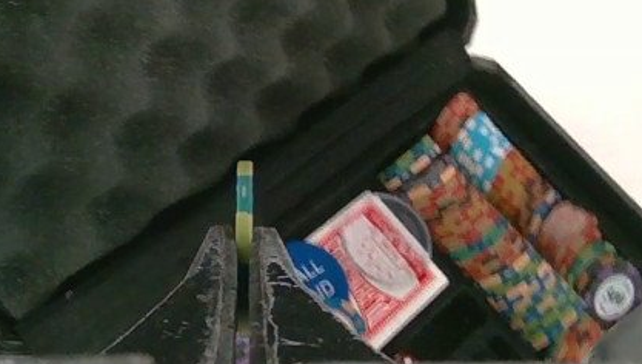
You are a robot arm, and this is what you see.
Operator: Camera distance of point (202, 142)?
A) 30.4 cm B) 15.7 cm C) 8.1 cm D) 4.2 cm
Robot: A
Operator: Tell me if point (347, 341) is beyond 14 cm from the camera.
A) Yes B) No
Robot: B
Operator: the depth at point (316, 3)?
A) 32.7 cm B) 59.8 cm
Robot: A
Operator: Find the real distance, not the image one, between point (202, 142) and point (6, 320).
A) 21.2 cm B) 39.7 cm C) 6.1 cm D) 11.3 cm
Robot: D
